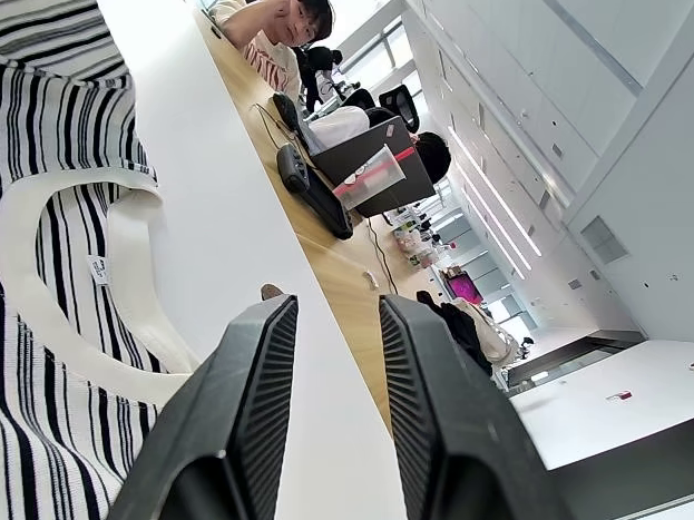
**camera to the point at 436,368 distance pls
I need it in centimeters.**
Roughly 6cm.

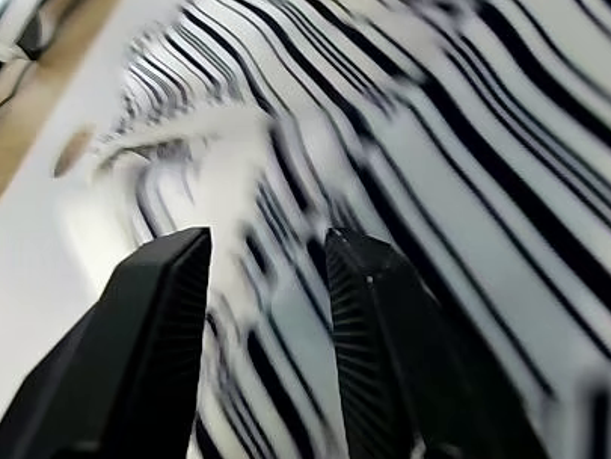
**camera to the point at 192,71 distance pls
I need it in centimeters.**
Roughly 25cm.

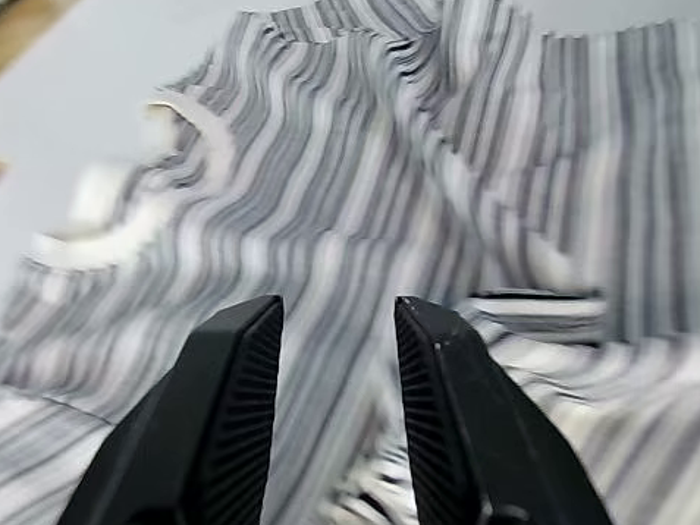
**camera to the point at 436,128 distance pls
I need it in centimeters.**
Roughly 23cm.

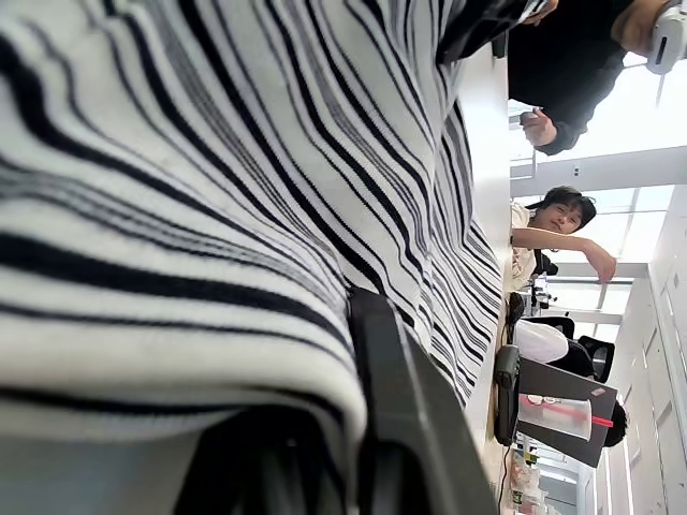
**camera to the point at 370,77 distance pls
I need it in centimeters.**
Roughly 10cm.

